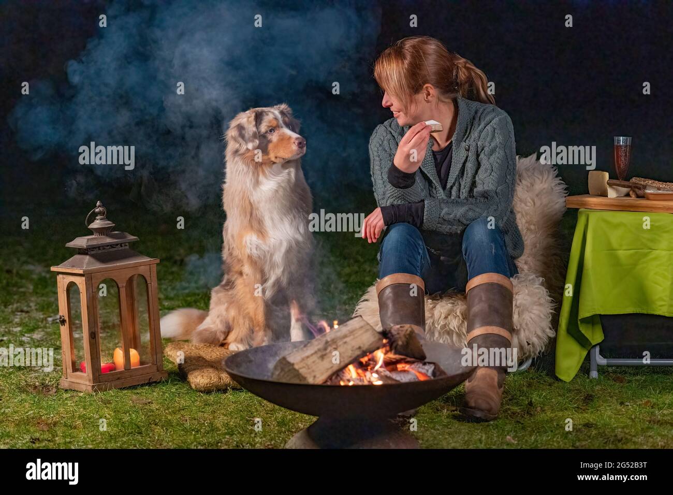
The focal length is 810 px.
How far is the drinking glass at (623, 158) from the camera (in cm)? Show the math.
Opposite edges: (622, 136), (622, 180)
Actual size ~ 17.3 cm
Size in the image = 180 - 136 = 44 px
Depth = focal length * actual size / size in the image = 810 * 17.3 / 44 = 318.5 cm
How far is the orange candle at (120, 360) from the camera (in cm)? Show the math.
Opposite edges: (113, 359), (140, 359)
Actual size ~ 10.4 cm
Size in the image = 140 - 113 = 27 px
Depth = focal length * actual size / size in the image = 810 * 10.4 / 27 = 312.0 cm
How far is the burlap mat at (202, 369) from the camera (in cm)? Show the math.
Opposite edges: (165, 347), (240, 387)
Actual size ~ 34.0 cm
Size in the image = sqrt((240 - 165)**2 + (387 - 347)**2) = 85 px
Depth = focal length * actual size / size in the image = 810 * 34.0 / 85 = 324.0 cm
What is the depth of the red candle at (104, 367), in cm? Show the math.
Opposite edges: (79, 366), (115, 367)
Actual size ~ 13.6 cm
Size in the image = sqrt((115 - 79)**2 + (367 - 366)**2) = 36 px
Depth = focal length * actual size / size in the image = 810 * 13.6 / 36 = 306.0 cm
